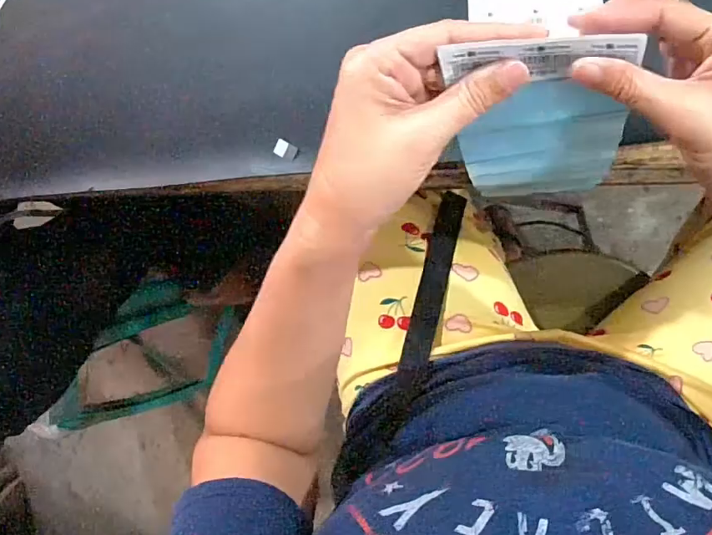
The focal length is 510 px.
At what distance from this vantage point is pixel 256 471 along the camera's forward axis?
0.320 m

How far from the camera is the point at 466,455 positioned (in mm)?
288

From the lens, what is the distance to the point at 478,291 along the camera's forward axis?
440mm

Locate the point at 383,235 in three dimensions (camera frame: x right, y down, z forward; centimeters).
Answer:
(2.5, -2.9, 47.1)

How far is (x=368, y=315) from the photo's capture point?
1.503 feet

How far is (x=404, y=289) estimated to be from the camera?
17.49 inches

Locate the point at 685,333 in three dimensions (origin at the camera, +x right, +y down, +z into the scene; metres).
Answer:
(0.275, 0.064, 0.369)

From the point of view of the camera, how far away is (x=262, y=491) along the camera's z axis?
276 millimetres

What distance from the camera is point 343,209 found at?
23.3cm

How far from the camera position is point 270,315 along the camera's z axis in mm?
281

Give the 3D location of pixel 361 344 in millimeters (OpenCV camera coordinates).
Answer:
(3, 69, 458)

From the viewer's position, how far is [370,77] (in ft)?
0.710
